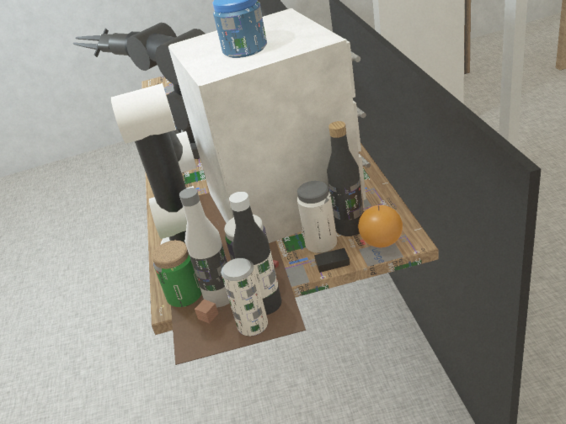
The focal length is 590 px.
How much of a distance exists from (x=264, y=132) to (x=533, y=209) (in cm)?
50.4

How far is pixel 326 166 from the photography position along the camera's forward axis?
115.5cm

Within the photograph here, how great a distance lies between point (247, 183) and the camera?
1.109 meters

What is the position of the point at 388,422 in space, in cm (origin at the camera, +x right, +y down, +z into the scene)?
(30.8, 61.6, 175.2)

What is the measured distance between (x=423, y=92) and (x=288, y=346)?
102.1 cm

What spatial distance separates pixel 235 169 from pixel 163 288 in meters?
0.253

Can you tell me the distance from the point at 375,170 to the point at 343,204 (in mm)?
255

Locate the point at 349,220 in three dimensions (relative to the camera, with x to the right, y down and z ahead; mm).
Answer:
(129, 17, 1155)

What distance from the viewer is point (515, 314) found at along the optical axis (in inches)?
49.32

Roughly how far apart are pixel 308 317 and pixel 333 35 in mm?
1285

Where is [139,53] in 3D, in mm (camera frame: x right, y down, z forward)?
(-389, -431, 1596)

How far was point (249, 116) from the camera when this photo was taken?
1.042 meters

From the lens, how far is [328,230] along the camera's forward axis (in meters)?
1.118

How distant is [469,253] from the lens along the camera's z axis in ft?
4.632

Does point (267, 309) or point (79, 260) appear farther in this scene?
point (79, 260)

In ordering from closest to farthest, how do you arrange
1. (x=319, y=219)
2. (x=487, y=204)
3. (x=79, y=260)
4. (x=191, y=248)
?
1. (x=191, y=248)
2. (x=319, y=219)
3. (x=487, y=204)
4. (x=79, y=260)

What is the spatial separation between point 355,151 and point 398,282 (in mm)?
1087

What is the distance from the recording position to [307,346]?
2.038 m

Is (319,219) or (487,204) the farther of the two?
(487,204)

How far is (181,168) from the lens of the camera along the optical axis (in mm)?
1240

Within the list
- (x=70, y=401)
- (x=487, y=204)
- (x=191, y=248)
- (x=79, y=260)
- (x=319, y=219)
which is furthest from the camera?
(x=79, y=260)

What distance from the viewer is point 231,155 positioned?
1067 mm
